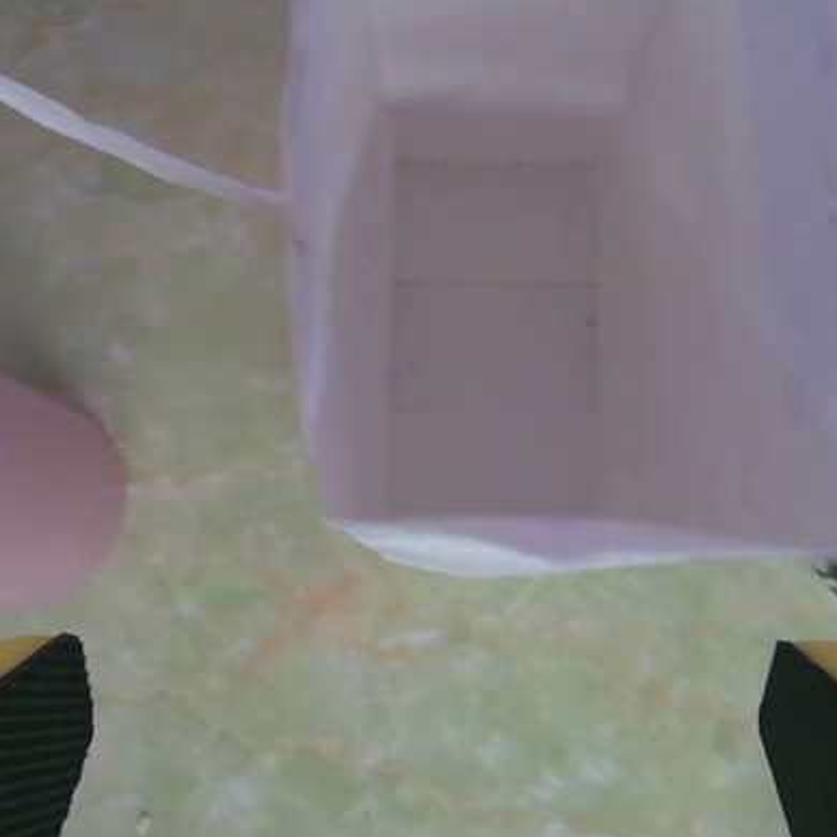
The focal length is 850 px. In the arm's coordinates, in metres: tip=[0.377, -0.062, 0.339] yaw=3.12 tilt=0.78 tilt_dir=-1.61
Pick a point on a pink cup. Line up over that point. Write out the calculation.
Pink cup: at (31, 522)
Going straight down, the gripper lands at: (410, 602)
Error right in the image ≈ -0.145 m
Error up in the image ≈ 0.027 m
Image right, in the arm's axes = (cos(yaw), sin(yaw)) = (cos(3.12), sin(3.12)) = (-1.000, 0.022)
Image up, in the arm's axes = (-sin(yaw), cos(yaw)) = (-0.022, -1.000)
Move = error right · image right + error up · image up = -0.145 · (-1.000, 0.022) + 0.027 · (-0.022, -1.000) = (0.144, -0.030) m
New position = tip + move = (0.377, -0.062) + (0.144, -0.030) = (0.521, -0.092) m
Length of the move = √(0.144² + (-0.030)²) = 0.147 m
Lined up to begin with (within 0.02 m)? 0.147 ≥ 0.02, so no
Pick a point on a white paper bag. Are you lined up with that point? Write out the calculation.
White paper bag: at (589, 334)
Going straight down, the gripper lands at: (410, 602)
Error right in the image ≈ 0.090 m
Error up in the image ≈ 0.135 m
Image right, in the arm's axes = (cos(yaw), sin(yaw)) = (cos(3.12), sin(3.12)) = (-1.000, 0.022)
Image up, in the arm's axes = (-sin(yaw), cos(yaw)) = (-0.022, -1.000)
Move = error right · image right + error up · image up = 0.090 · (-1.000, 0.022) + 0.135 · (-0.022, -1.000) = (-0.093, -0.133) m
New position = tip + move = (0.377, -0.062) + (-0.093, -0.133) = (0.284, -0.195) m
Length of the move = √((-0.093)² + (-0.133)²) = 0.162 m
Lined up (within 0.02 m)? 0.162 ≥ 0.02, so no
